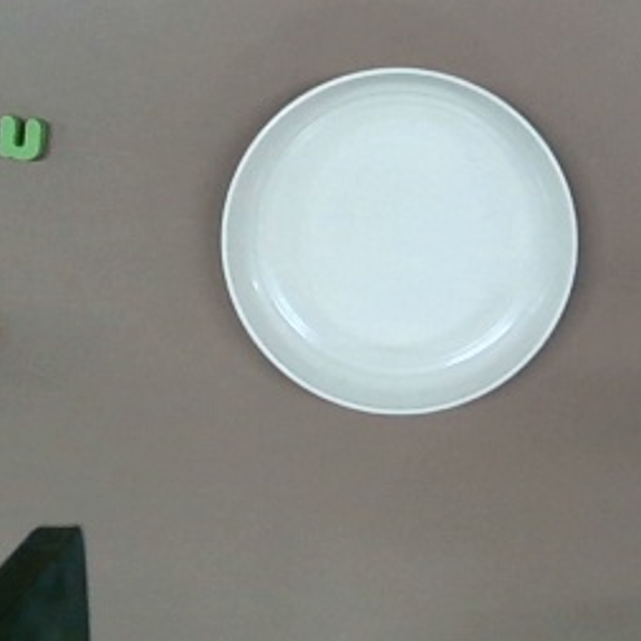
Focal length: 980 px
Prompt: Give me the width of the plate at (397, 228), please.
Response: 0.198 m

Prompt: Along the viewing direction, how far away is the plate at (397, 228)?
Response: Estimated at 0.564 m.

